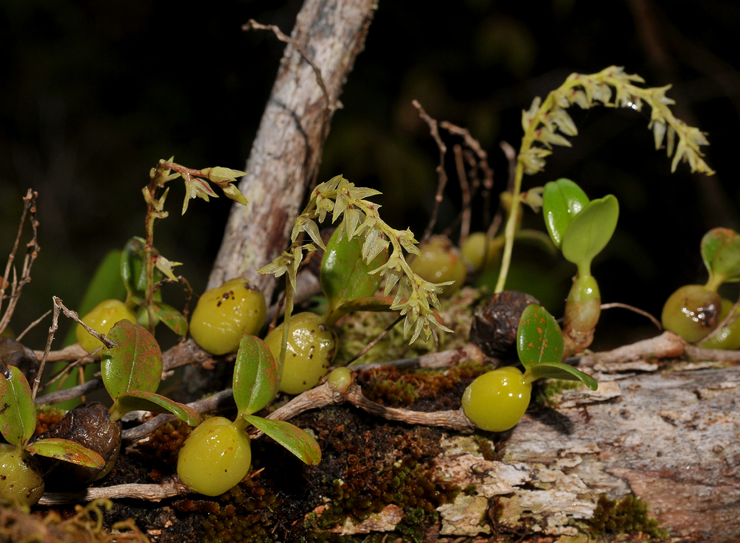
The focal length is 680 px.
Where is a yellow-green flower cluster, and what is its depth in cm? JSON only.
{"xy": [373, 245], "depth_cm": 7.8}
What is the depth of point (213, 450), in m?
0.081
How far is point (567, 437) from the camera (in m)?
0.100
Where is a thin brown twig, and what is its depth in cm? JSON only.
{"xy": [119, 492], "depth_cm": 8.3}
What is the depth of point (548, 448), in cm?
9.8
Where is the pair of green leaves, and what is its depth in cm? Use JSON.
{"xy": [262, 393], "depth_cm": 8.4}
